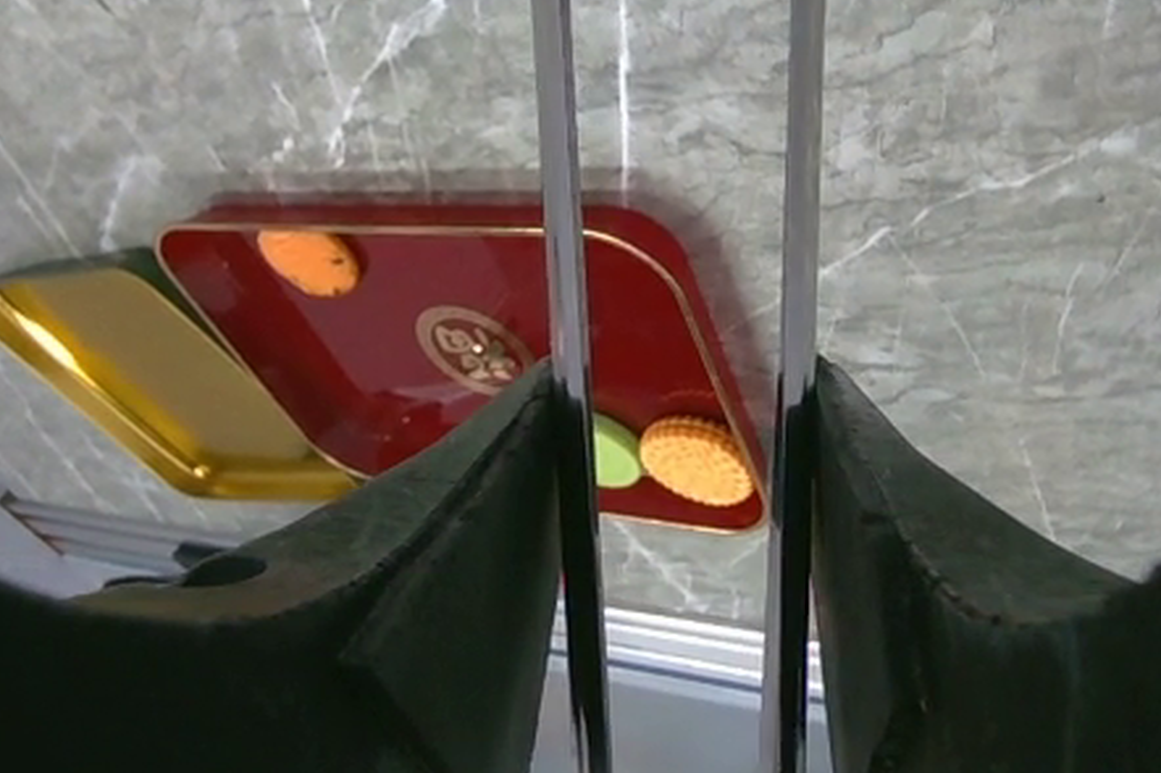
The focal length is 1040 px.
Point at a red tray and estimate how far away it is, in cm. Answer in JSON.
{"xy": [355, 364], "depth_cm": 46.5}
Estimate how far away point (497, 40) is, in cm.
30.6
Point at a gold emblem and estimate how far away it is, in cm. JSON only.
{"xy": [479, 351], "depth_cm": 42.1}
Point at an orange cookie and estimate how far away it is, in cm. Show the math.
Position in the image: (689, 456)
Endpoints: (642, 446), (749, 473)
Apparent span = √((749 - 642)² + (473 - 446)²) = 110 px
Actual span ≈ 4.4 cm
Distance = focal length × actual span / apparent span = 1040 × 4.4 / 110 = 41.6 cm
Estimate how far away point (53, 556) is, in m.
0.853
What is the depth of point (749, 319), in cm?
35.7
